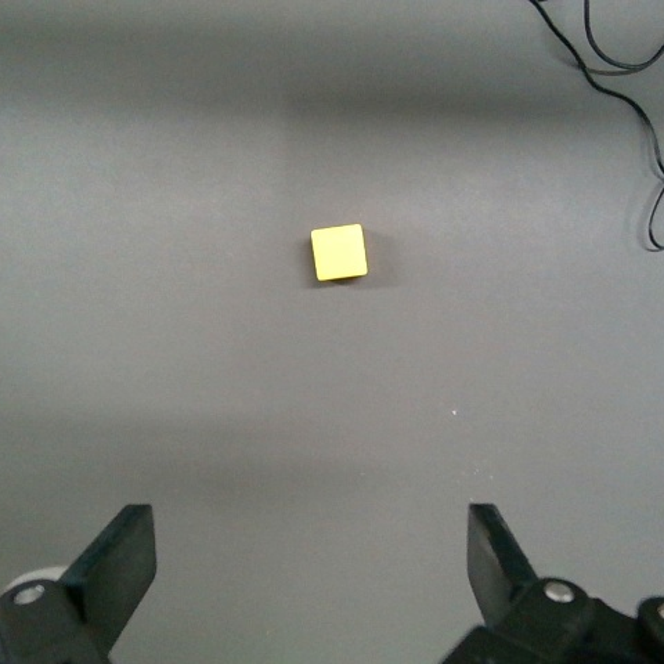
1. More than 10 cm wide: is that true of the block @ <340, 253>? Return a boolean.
false
